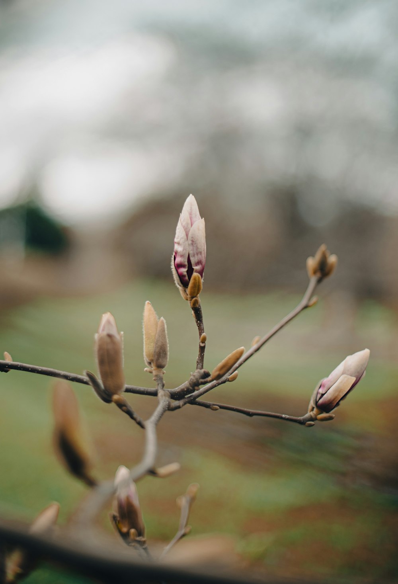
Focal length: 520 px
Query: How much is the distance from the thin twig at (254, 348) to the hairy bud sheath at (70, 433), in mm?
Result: Approx. 106 mm.
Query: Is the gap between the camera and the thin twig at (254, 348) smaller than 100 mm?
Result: No.
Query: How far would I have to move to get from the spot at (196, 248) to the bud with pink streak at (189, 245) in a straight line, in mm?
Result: Approx. 4 mm.
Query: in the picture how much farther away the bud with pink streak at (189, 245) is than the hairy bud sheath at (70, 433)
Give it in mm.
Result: Approx. 68 mm.
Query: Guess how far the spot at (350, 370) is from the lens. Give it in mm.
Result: Approx. 243 mm.
